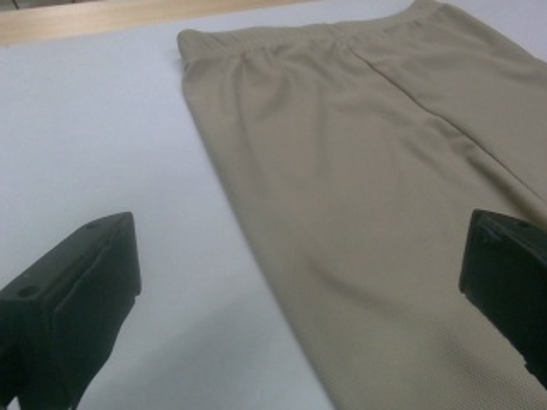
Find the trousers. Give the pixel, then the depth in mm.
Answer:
(414, 171), 208 mm

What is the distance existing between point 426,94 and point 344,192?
125 mm

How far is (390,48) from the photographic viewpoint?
11.93 inches

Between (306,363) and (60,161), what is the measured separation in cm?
14.5

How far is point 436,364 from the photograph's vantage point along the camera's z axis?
0.138 m

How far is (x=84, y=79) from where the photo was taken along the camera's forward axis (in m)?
0.221

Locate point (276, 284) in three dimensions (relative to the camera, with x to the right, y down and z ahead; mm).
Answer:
(1, 32, 149)

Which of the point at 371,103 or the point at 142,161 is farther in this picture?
the point at 371,103

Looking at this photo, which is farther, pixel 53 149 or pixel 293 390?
pixel 53 149

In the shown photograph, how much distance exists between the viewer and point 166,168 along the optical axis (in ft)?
0.597

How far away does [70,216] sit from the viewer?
0.508ft

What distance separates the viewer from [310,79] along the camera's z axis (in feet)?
0.830

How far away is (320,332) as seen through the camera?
13.8 cm

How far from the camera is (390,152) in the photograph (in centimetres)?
21.5

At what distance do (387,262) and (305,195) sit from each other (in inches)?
1.94

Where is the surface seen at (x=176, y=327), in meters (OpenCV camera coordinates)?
(-0.035, 0.044, 0.131)

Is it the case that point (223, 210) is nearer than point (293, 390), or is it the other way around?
point (293, 390)

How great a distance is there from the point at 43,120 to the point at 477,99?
28.3cm
